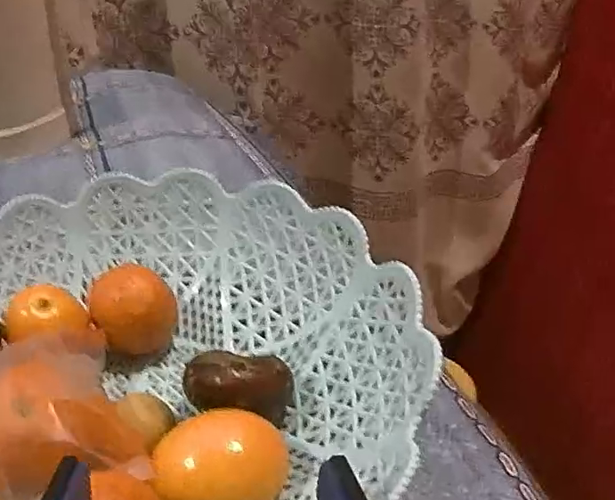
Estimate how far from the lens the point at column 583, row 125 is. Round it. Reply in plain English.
The distance from the camera to the point at column 583, row 125 is 89 cm.
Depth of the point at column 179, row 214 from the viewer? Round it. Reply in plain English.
The point at column 179, row 214 is at a depth of 26 cm.
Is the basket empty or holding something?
holding fruit
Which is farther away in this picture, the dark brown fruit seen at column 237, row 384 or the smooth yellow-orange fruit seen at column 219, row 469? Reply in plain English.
Between the dark brown fruit seen at column 237, row 384 and the smooth yellow-orange fruit seen at column 219, row 469, the more distant from the lens is the dark brown fruit.
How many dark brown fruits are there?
one
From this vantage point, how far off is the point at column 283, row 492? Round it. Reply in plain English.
The camera is separated from the point at column 283, row 492 by 17 cm.
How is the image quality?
The image is a bit soft and grainy, but the main objects are clear.
